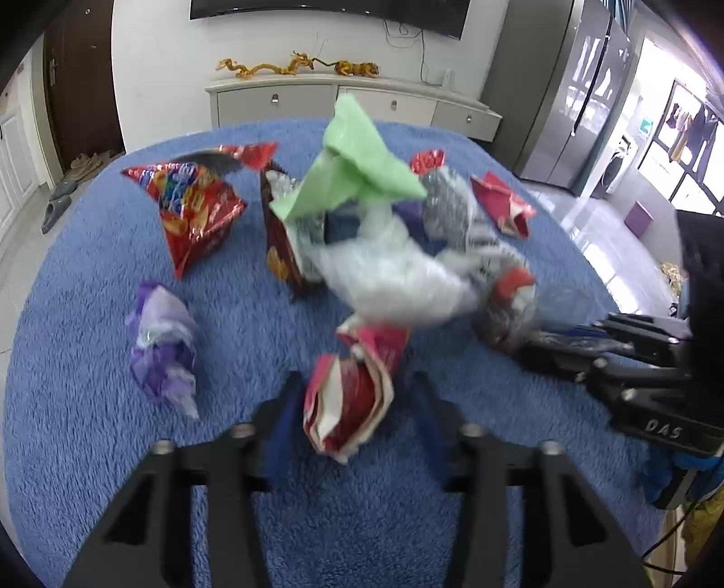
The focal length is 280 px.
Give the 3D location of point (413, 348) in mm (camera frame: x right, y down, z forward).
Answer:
(31, 24, 150)

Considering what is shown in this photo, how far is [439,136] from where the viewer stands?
37.7 cm

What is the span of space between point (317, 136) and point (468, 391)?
0.341 metres

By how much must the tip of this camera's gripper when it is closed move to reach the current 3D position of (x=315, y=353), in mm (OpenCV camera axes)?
(-22, -9, 14)

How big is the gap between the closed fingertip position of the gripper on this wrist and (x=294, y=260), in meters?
0.067

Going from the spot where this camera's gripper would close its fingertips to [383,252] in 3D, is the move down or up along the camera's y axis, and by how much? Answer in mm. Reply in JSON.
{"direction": "up", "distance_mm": 58}

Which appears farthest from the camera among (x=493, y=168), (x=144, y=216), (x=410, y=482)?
(x=493, y=168)

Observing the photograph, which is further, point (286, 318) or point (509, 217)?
point (509, 217)

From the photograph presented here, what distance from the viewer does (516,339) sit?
136 millimetres

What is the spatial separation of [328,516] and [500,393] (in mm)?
113

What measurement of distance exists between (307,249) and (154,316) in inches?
3.40

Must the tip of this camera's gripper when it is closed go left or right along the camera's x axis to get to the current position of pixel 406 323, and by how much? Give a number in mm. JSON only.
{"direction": "right", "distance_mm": 21}

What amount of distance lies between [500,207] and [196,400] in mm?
277

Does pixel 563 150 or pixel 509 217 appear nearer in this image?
pixel 509 217

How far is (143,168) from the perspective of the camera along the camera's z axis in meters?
0.117

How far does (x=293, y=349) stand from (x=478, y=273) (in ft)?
0.353

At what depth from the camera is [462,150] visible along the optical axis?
36.6cm

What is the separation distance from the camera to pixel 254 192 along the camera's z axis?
0.735ft

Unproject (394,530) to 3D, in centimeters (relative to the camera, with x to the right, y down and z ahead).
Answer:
(1.6, 10.1, 9.3)

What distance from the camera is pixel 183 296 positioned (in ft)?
0.507

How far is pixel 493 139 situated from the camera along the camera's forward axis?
1.598 m

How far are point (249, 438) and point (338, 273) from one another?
0.247ft

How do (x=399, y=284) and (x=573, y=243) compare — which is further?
(x=573, y=243)

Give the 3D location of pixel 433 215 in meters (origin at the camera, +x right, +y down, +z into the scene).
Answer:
(0.044, -0.052, 0.153)

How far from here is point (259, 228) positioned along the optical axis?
197mm

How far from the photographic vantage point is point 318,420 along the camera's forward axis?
0.319ft

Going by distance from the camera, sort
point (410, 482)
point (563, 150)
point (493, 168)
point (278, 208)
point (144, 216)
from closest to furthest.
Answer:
point (410, 482) < point (278, 208) < point (144, 216) < point (493, 168) < point (563, 150)
